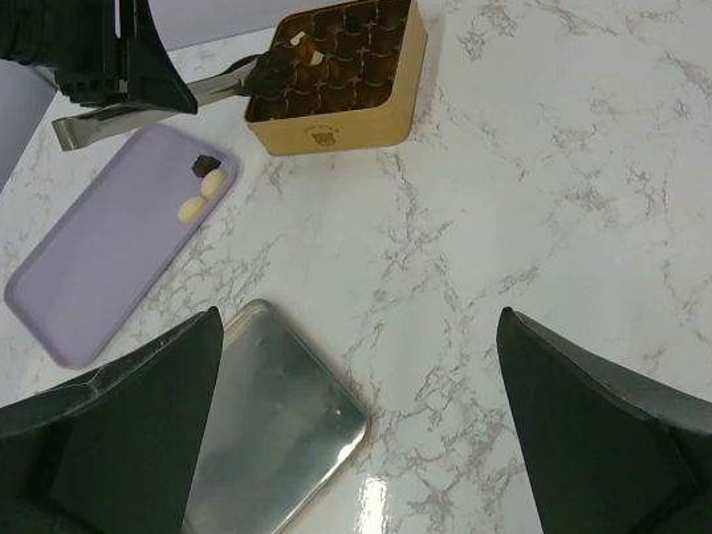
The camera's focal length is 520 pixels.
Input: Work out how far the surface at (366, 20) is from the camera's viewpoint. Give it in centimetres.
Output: 59.5 centimetres.
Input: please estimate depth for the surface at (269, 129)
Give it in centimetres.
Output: 56.9 centimetres.
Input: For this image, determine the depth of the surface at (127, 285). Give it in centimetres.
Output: 60.5 centimetres.
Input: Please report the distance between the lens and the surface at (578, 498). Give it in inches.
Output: 3.7 inches.
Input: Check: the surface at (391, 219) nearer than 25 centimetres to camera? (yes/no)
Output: No.
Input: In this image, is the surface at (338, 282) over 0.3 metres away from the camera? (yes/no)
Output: Yes.
